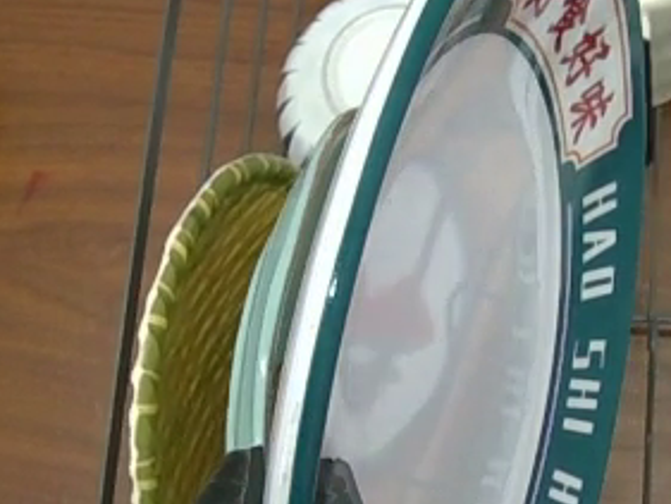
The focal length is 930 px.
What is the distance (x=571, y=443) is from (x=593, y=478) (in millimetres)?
13

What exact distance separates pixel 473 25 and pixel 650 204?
254mm

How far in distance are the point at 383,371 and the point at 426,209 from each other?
0.113 ft

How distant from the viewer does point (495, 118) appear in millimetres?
212

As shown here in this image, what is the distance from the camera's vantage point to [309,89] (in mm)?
388

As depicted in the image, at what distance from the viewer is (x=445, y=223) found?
0.653 ft

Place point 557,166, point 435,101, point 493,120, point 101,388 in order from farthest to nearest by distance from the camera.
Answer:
point 101,388, point 557,166, point 493,120, point 435,101

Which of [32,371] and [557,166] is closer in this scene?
[557,166]

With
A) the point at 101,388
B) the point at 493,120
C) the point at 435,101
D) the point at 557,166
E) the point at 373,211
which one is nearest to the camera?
the point at 373,211

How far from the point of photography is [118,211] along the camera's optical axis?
18.48 inches

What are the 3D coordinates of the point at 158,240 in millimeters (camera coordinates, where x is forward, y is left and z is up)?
(461, 87, 5)

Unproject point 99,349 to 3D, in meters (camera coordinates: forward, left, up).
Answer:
(0.451, 0.115, -0.048)

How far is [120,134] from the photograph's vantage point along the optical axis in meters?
0.481

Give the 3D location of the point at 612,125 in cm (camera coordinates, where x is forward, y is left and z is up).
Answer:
(24.1, -7.1, 3.2)

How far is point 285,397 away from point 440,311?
0.100 metres

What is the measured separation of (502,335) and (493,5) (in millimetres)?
80

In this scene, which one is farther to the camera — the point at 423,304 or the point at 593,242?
the point at 593,242

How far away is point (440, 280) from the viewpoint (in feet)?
0.655

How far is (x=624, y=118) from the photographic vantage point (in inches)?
9.53

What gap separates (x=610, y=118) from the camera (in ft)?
0.787

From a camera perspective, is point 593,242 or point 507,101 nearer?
point 507,101

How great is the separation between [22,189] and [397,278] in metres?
0.349

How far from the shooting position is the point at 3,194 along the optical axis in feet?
1.593
